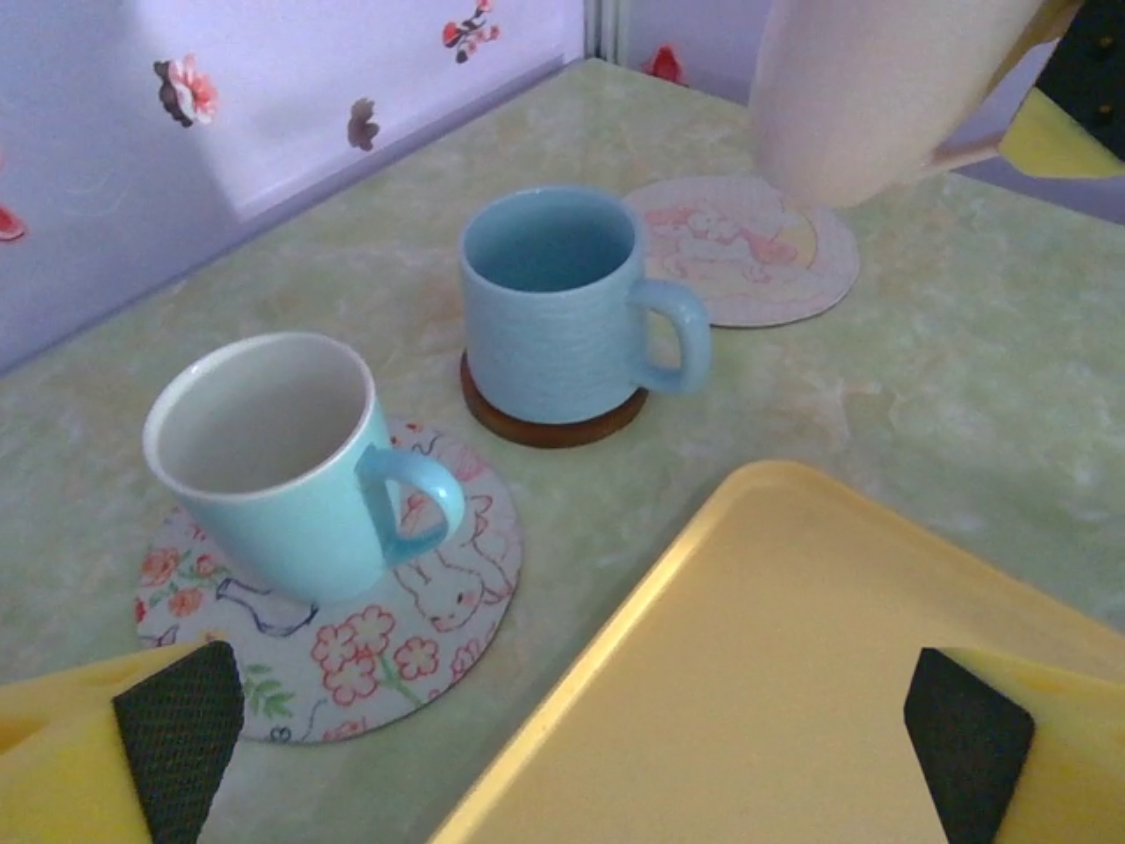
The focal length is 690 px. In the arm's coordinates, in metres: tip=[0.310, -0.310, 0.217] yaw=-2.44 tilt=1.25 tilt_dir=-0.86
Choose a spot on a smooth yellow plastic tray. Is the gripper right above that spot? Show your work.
Smooth yellow plastic tray: at (791, 686)
Spot straight below the gripper: below the image
Offset right in the image ≈ 0.086 m
Offset up in the image ≈ 0.070 m
Image right, in the arm's axes = (cos(yaw), sin(yaw)) = (cos(-2.44), sin(-2.44)) = (-0.764, -0.645)
Image up, in the arm's axes = (-sin(yaw), cos(yaw)) = (0.645, -0.764)
Move = offset right × image right + offset up × image up = 0.086 × (-0.764, -0.645) + 0.070 × (0.645, -0.764) = (-0.021, -0.109) m
Target = tip + move = (0.310, -0.310) + (-0.021, -0.109) = (0.289, -0.419) m
Distance to move = √((-0.021)² + (-0.109)²) = 0.111 m
Lined up (within 0.02 m)? 0.111 ≥ 0.02, so no
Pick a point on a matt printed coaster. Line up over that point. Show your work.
Matt printed coaster: at (378, 642)
Spot straight below the gripper: below the image
Offset right in the image ≈ -0.091 m
Offset up in the image ≈ 0.090 m
Image right, in the arm's axes = (cos(yaw), sin(yaw)) = (cos(-2.44), sin(-2.44)) = (-0.764, -0.645)
Image up, in the arm's axes = (-sin(yaw), cos(yaw)) = (0.645, -0.764)
Move = offset right × image right + offset up × image up = -0.091 × (-0.764, -0.645) + 0.090 × (0.645, -0.764) = (0.128, -0.010) m
Target = tip + move = (0.310, -0.310) + (0.128, -0.010) = (0.438, -0.320) m
Distance to move = √(0.128² + (-0.010)²) = 0.128 m
Lined up before moving (within 0.02 m)? 0.128 ≥ 0.02, so no
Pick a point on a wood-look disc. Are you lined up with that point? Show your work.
Wood-look disc: at (545, 428)
Spot straight below the gripper: below the image
Offset right in the image ≈ -0.020 m
Offset up in the image ≈ 0.204 m
Image right, in the arm's axes = (cos(yaw), sin(yaw)) = (cos(-2.44), sin(-2.44)) = (-0.764, -0.645)
Image up, in the arm's axes = (-sin(yaw), cos(yaw)) = (0.645, -0.764)
Move = offset right × image right + offset up × image up = -0.020 × (-0.764, -0.645) + 0.204 × (0.645, -0.764) = (0.147, -0.143) m
Target = tip + move = (0.310, -0.310) + (0.147, -0.143) = (0.457, -0.453) m
Distance to move = √(0.147² + (-0.143)²) = 0.205 m
Lined up (within 0.02 m)? 0.205 ≥ 0.02, so no
